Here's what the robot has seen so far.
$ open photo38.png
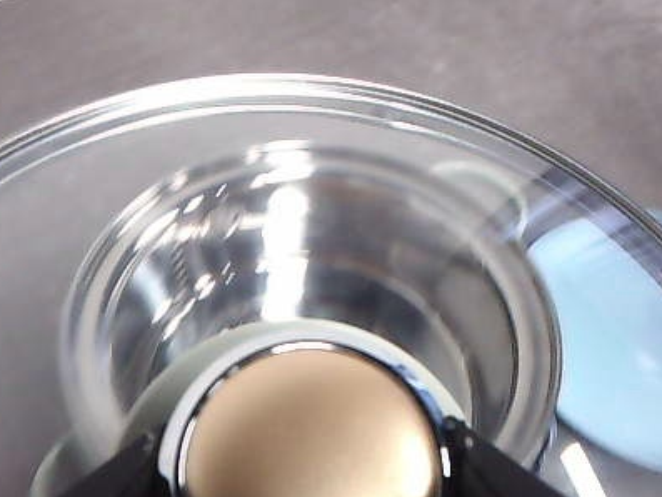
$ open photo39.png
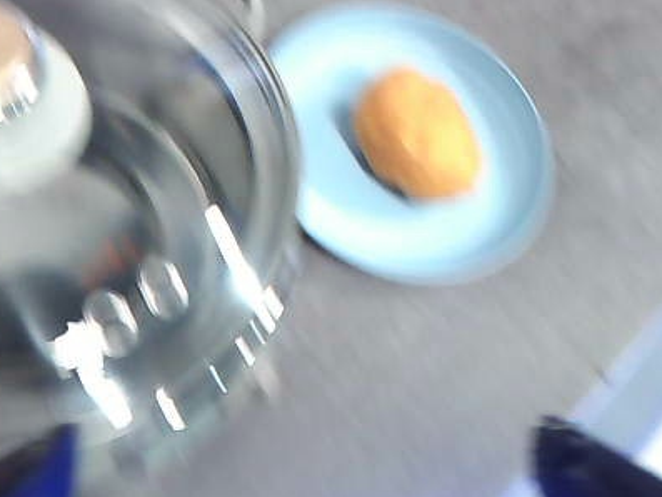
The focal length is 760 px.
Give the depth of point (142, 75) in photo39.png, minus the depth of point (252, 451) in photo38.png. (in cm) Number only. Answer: 27.1
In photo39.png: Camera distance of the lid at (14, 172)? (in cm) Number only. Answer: 26.0
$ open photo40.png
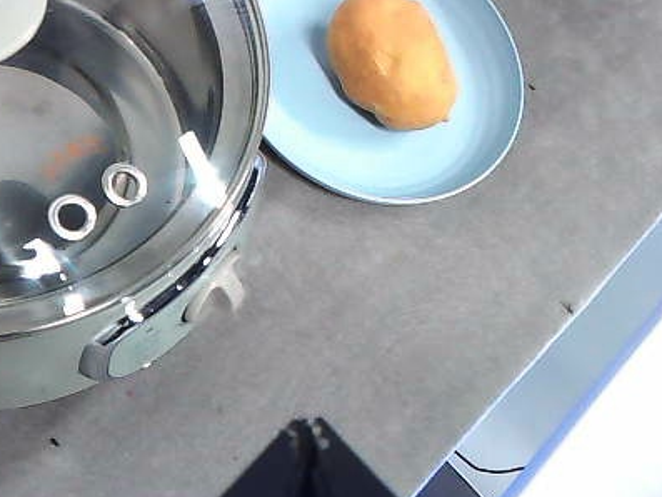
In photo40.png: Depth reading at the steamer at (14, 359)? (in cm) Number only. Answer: 27.8
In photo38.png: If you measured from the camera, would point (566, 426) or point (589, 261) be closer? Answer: point (566, 426)
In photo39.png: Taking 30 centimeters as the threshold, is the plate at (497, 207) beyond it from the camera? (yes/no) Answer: yes
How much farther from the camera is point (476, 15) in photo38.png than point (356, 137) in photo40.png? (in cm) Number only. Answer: 25.6
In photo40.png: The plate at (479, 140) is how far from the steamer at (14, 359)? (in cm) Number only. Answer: 33.4
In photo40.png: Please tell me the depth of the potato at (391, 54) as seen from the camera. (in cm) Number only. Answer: 46.0
